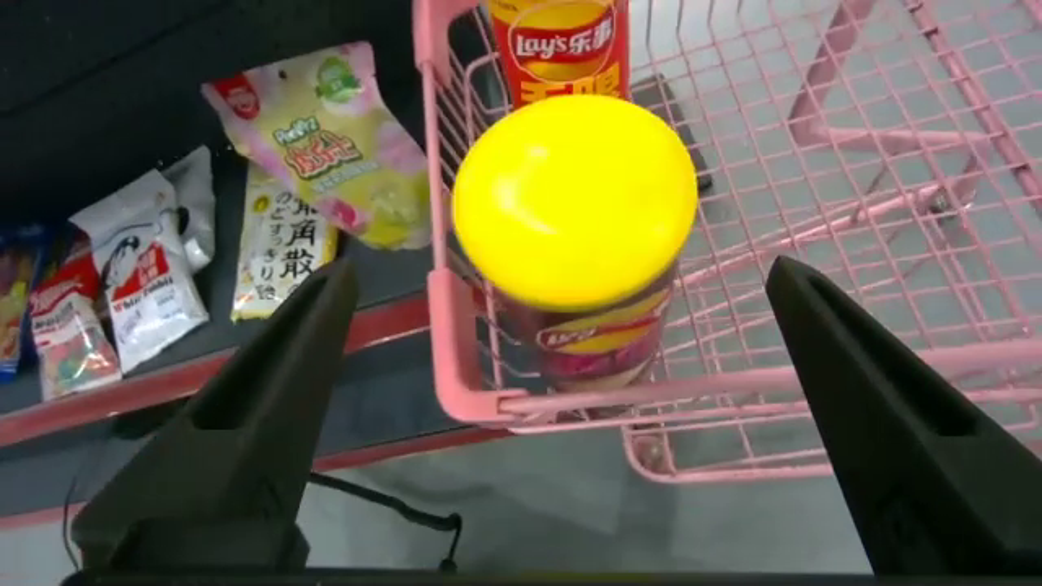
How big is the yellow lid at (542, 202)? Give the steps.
Real span ≈ 6.7 cm
Edges: (453, 202), (696, 202)
Span in pixels = 696 - 453 = 243 px
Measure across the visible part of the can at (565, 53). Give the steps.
Real span ≈ 6.4 cm
Edges: (500, 53), (627, 53)
Span in pixels = 627 - 500 = 127 px
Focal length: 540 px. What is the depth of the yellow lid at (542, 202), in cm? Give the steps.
Depth = focal length × real span / span in pixels = 540 × 6.7 / 243 = 14.9 cm
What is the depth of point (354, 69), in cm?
40.0
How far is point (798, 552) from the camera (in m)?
0.791
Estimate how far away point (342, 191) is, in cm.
49.3
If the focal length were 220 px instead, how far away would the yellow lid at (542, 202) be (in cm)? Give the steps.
Depth = focal length × real span / span in pixels = 220 × 6.7 / 243 = 6.1 cm
